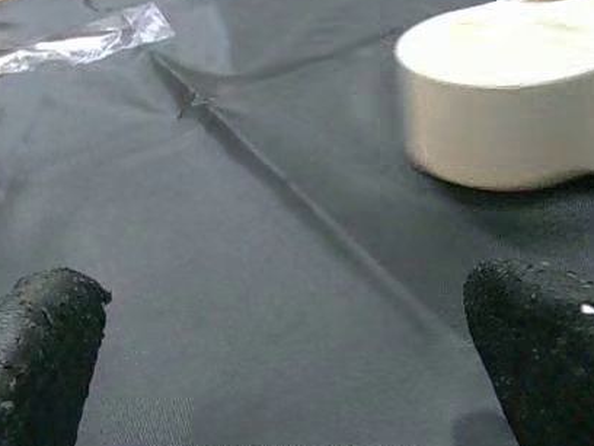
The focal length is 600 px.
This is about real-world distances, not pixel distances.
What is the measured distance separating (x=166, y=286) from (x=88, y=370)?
72 millimetres

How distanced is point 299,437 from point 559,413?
0.193ft

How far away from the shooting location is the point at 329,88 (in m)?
0.244

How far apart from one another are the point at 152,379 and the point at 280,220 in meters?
0.063

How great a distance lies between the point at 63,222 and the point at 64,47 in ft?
0.644

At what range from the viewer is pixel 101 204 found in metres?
0.202

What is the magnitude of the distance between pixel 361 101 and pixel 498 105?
76 millimetres

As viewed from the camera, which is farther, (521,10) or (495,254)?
(521,10)

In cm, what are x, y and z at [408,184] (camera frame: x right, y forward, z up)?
(3.3, 18.4, 1.1)

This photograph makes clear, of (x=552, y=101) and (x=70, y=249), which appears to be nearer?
(x=552, y=101)

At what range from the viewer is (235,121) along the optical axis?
23.4 cm

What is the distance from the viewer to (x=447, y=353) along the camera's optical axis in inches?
5.24

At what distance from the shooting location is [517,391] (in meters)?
0.088

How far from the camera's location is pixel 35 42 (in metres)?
0.368

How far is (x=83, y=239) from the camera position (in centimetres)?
18.8

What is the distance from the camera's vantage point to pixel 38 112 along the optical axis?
10.89 inches

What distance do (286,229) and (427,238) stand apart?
0.131 ft

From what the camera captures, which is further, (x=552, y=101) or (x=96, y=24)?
(x=96, y=24)

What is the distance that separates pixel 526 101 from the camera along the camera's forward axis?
0.159m

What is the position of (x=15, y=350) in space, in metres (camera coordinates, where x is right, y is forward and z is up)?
(-0.033, 0.067, -0.015)

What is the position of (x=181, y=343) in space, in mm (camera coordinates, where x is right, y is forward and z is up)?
(-29, 146, -30)

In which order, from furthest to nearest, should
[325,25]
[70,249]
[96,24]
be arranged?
[96,24] → [325,25] → [70,249]

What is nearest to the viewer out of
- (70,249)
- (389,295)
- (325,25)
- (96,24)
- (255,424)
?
(255,424)
